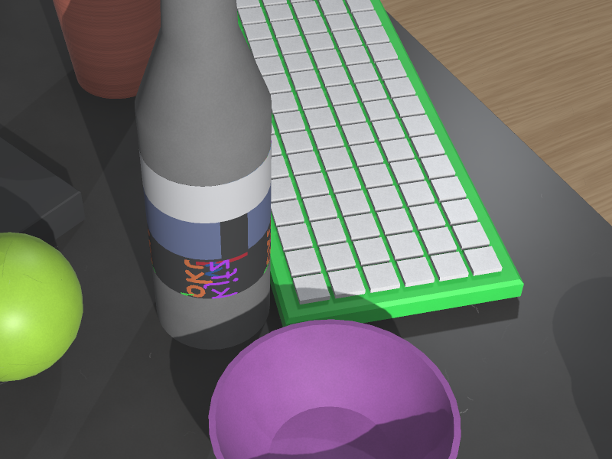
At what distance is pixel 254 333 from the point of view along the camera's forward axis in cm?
55.6

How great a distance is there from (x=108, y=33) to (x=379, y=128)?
173 mm

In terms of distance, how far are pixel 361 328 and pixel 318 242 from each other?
0.267 ft

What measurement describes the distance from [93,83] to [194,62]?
26.3 centimetres

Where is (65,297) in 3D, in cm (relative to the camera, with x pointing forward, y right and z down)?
(50.6, -11.4, 3.2)

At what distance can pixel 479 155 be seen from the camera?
66.0 centimetres

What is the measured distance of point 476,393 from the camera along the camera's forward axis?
53.5 cm

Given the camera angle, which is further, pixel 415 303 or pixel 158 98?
pixel 415 303

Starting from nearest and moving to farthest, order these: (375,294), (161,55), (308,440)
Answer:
1. (161,55)
2. (308,440)
3. (375,294)

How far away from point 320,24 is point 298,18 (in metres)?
0.017

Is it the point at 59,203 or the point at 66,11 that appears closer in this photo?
the point at 59,203

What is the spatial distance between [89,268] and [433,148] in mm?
212

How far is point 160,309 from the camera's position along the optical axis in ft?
1.802

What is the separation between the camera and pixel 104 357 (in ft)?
1.783

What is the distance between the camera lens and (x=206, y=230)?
486 millimetres

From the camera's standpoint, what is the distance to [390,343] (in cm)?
51.0

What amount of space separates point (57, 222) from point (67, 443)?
137mm

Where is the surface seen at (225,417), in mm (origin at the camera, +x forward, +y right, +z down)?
(486, -37, 85)

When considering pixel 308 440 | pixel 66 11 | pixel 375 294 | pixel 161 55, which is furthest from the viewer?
pixel 66 11

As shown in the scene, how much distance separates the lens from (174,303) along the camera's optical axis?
53.1 centimetres

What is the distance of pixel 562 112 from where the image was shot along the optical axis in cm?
171.8

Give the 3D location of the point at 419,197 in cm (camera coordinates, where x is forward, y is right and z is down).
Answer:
(60.8, 6.4, -1.8)
